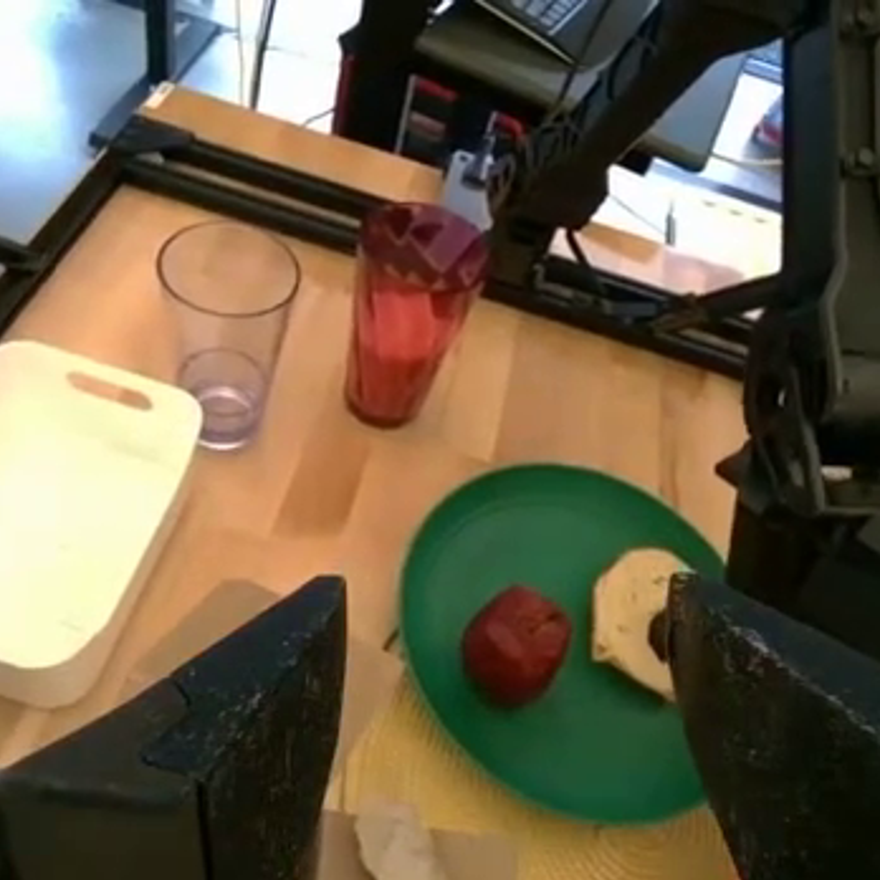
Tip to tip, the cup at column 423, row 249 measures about 6.5 inches.
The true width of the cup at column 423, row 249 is 2.9 inches.
